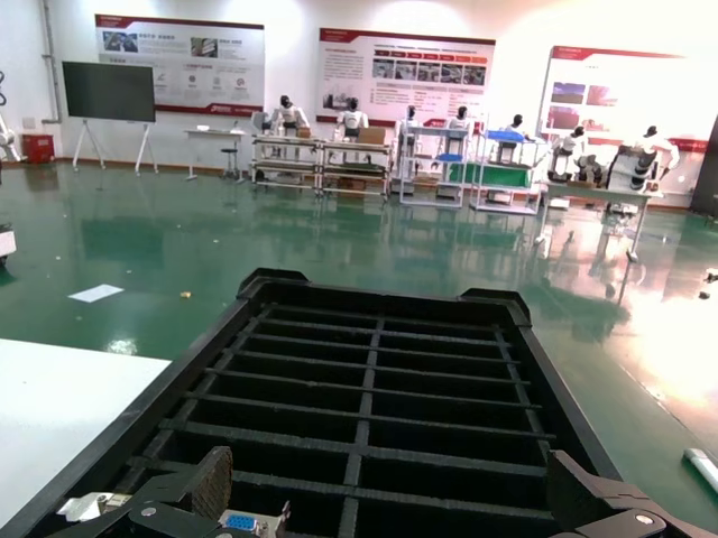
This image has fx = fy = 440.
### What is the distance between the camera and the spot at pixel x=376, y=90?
605.7 centimetres

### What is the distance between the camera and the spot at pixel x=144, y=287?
270.2 centimetres

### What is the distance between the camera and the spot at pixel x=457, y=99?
593.2 centimetres

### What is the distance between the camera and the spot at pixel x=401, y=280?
314.8 centimetres

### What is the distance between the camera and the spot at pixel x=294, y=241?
392.1 centimetres

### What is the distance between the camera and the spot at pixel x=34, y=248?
325.6 centimetres

